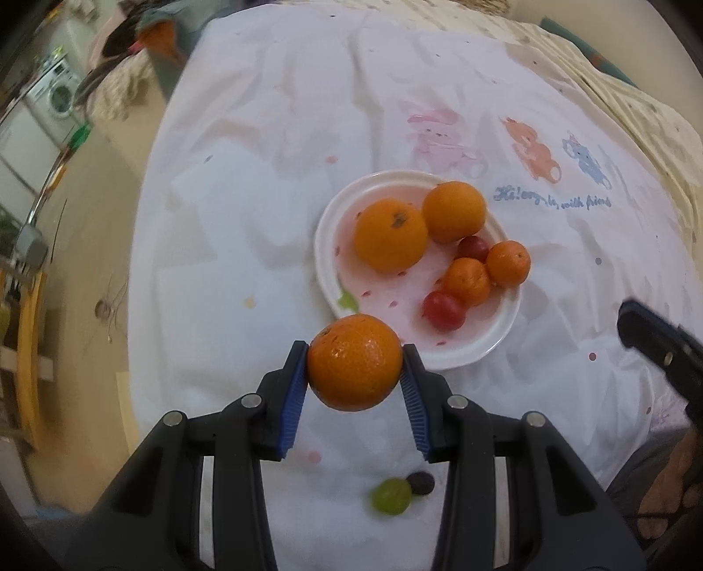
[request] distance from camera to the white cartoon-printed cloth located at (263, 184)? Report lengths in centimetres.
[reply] 25.1 cm.
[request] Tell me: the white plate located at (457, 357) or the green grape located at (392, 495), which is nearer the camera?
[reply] The green grape.
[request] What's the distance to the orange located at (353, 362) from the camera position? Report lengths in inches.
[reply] 3.8 in.
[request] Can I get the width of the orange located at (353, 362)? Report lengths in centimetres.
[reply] 4.1 cm.
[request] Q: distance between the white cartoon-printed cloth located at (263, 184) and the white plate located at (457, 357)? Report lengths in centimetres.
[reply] 24.0 cm.
